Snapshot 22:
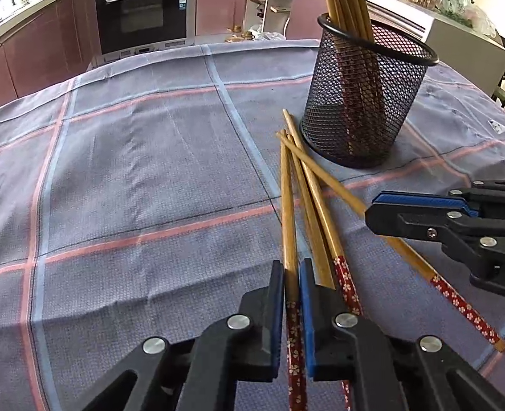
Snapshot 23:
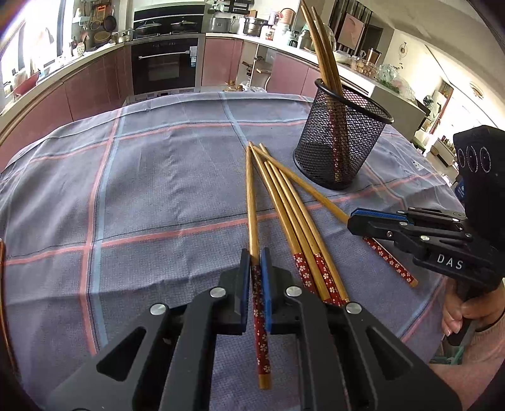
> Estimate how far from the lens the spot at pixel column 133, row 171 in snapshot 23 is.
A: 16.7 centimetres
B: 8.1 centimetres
A
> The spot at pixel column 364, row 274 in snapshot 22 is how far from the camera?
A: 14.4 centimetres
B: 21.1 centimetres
A
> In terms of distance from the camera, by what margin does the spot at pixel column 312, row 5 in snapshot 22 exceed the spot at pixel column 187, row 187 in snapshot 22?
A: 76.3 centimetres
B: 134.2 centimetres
A
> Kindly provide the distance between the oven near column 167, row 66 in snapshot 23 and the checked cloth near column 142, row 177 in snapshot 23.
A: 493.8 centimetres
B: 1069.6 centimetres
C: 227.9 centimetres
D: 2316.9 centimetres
C
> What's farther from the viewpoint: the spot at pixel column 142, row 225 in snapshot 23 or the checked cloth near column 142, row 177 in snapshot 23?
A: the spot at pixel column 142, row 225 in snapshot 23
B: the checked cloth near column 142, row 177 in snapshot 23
B
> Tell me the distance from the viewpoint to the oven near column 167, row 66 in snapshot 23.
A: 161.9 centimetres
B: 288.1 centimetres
A
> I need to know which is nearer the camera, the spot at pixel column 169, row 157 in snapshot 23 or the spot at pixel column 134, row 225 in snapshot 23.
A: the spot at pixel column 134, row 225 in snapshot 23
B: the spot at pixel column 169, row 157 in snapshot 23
A
